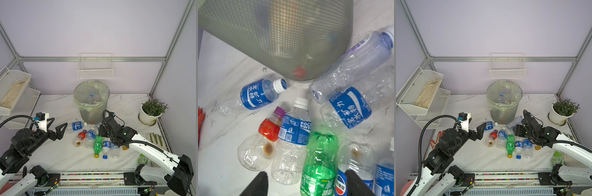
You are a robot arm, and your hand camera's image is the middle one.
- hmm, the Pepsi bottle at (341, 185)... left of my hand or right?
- right
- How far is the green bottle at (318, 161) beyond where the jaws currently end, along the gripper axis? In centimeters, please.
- around 8.9 centimeters
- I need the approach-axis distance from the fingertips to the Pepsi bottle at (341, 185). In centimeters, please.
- around 5.9 centimeters
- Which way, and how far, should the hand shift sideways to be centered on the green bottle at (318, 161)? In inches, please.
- right: 1.0 inches
